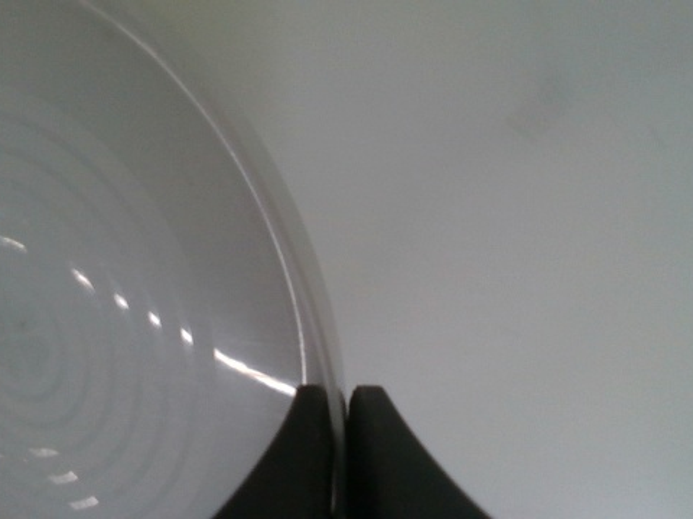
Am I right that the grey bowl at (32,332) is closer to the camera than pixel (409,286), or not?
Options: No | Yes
Yes

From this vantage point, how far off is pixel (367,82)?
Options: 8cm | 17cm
17cm

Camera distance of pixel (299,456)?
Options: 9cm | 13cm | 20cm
9cm

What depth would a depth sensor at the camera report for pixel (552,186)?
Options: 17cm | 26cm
17cm

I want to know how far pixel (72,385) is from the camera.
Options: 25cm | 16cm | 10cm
16cm

